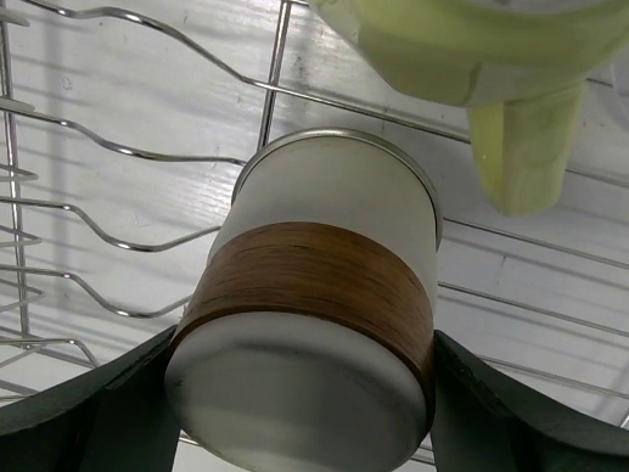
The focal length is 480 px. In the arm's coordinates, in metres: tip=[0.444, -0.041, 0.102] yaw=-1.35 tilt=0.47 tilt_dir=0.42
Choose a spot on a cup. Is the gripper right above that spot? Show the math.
Cup: at (299, 380)
Where the gripper would land: (307, 337)
Error right in the picture ≈ 0.005 m
Error up in the picture ≈ 0.017 m (as if seen from straight overhead; perspective puts the point's pixel below the landing spot)
Picture right, in the arm's axes = (cos(yaw), sin(yaw)) = (cos(-1.35), sin(-1.35)) = (0.219, -0.976)
Picture up, in the arm's axes = (-sin(yaw), cos(yaw)) = (0.976, 0.219)
Move = error right · picture right + error up · picture up = 0.005 · (0.219, -0.976) + 0.017 · (0.976, 0.219) = (0.018, -0.001) m
Target = tip + move = (0.444, -0.041) + (0.018, -0.001) = (0.462, -0.042) m
Distance to move = √(0.018² + (-0.001)²) = 0.018 m
Lined up (within 0.02 m)? 0.018 < 0.02, so yes
